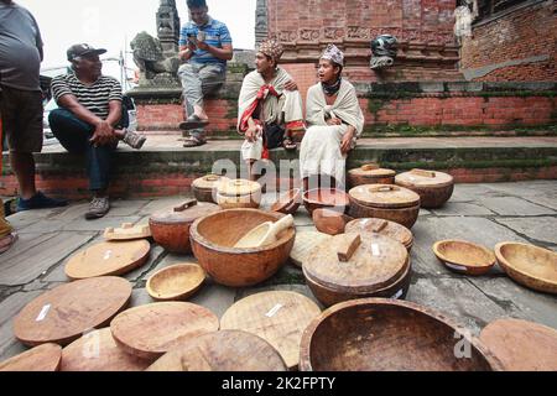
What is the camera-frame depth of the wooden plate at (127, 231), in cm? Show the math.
Edge pixels: (103, 233), (150, 230)
Real span across the view: about 33.3 cm
Span in pixels = sqrt((150 - 103)^2 + (233 - 230)^2) = 47 px
Focal length: about 290 px
Distance = focal length * real span / span in pixels = 290 * 33.3 / 47 = 205.5 cm
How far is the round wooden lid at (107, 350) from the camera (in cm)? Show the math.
Edge pixels: (60, 362), (149, 362)
Real span across the view: about 33.7 cm
Span in pixels = 149 - 60 = 89 px
Distance = focal length * real span / span in pixels = 290 * 33.7 / 89 = 109.8 cm
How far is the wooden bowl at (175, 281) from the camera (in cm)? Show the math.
Edge pixels: (145, 286), (206, 277)
Real span across the view: about 34.7 cm
Span in pixels = sqrt((206 - 145)^2 + (286 - 277)^2) = 62 px
Distance = focal length * real span / span in pixels = 290 * 34.7 / 62 = 162.3 cm
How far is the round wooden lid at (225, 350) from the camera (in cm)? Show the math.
Edge pixels: (146, 369), (287, 369)
Real span across the view: about 40.1 cm
Span in pixels = 287 - 146 = 141 px
Distance = focal length * real span / span in pixels = 290 * 40.1 / 141 = 82.5 cm
